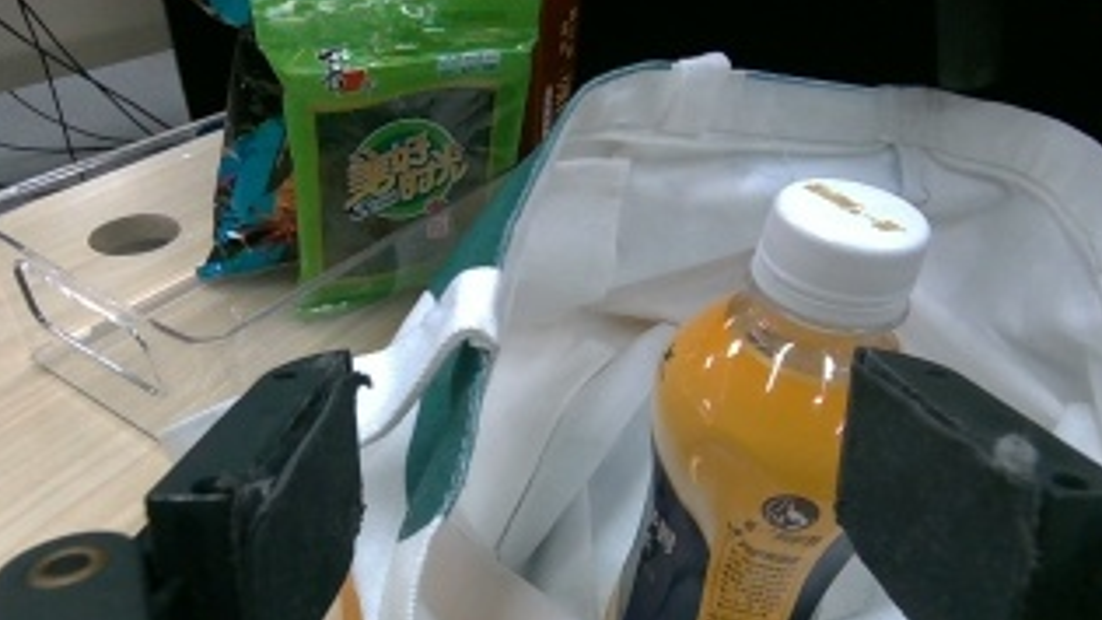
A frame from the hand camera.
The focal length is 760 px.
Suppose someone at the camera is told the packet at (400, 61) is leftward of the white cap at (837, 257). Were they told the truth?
yes
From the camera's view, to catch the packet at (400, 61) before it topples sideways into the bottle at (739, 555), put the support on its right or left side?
right
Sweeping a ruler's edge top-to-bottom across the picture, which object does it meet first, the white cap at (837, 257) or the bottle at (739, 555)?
the white cap
